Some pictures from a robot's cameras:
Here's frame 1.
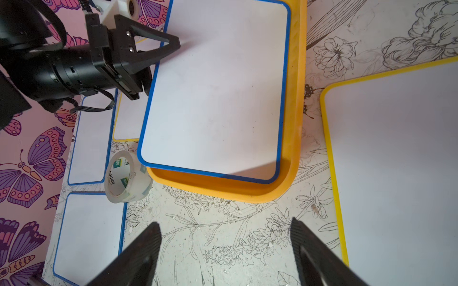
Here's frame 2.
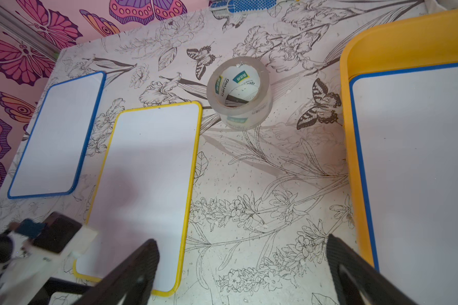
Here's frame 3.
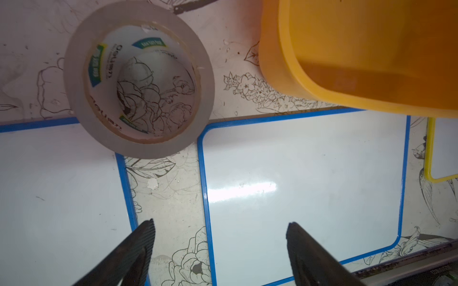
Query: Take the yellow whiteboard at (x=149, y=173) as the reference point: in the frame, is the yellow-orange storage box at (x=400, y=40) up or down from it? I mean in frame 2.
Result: up
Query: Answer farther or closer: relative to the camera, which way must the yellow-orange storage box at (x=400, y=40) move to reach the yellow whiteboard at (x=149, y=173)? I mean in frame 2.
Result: farther
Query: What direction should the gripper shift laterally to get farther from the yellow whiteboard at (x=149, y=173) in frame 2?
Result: right
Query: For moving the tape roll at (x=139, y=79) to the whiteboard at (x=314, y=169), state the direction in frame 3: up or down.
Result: down
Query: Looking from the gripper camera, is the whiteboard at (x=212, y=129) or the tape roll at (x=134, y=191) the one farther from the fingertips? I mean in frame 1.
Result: the tape roll
